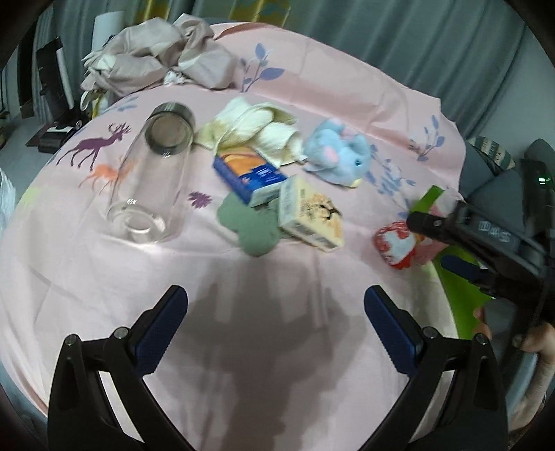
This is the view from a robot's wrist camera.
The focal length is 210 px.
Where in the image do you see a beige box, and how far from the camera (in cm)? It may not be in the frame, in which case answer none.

(309, 215), 17.6 centimetres

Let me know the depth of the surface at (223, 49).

34.3 centimetres.

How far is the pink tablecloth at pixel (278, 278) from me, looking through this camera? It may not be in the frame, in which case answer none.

17.9 centimetres.

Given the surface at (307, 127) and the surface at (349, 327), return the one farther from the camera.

The surface at (307, 127).

